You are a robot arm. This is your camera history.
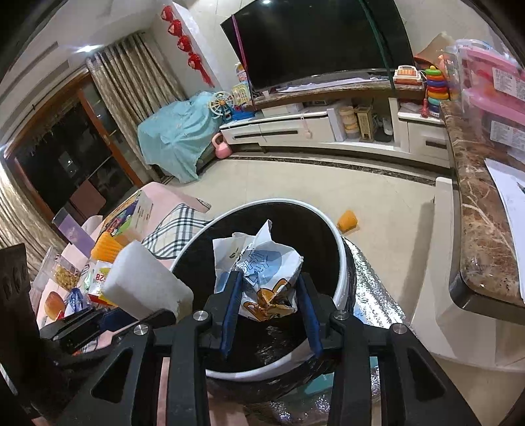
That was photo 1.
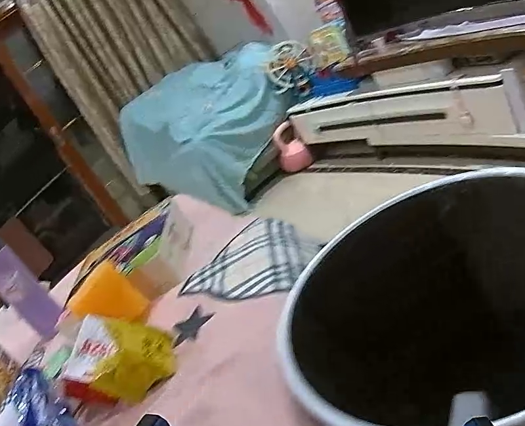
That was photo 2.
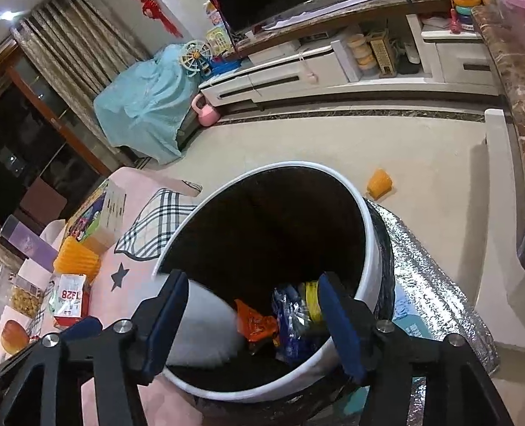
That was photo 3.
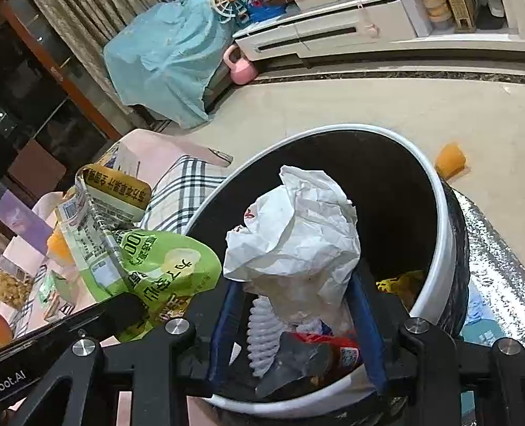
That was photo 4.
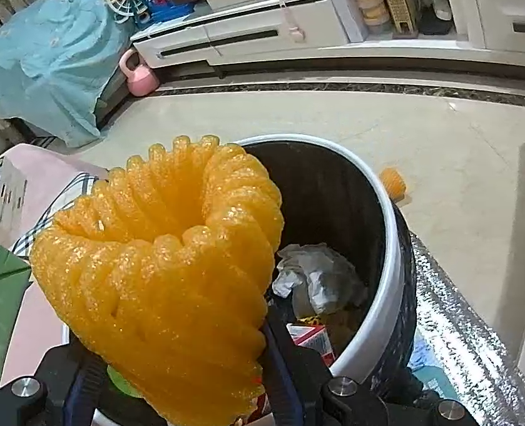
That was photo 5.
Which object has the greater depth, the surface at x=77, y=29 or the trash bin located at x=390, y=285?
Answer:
the surface at x=77, y=29
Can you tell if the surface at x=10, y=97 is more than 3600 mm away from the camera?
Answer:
no
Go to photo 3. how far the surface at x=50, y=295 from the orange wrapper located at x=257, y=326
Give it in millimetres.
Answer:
536 mm
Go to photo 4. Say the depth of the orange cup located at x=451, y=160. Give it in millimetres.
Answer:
667 mm
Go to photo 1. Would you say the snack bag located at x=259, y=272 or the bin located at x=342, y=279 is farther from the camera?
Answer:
the bin
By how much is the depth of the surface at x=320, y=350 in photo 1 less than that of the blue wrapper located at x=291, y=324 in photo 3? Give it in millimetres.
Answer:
184 mm
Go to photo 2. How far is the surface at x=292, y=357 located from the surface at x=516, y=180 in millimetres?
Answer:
177 mm
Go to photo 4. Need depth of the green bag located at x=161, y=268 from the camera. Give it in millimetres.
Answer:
163 mm
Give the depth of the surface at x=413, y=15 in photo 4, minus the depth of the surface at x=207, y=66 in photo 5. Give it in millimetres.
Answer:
-738 mm
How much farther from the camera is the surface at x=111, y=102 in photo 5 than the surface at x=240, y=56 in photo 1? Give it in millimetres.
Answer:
660 mm
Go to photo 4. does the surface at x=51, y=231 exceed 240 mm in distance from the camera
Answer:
yes
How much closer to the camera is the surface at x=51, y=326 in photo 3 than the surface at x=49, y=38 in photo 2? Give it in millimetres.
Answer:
1869 mm
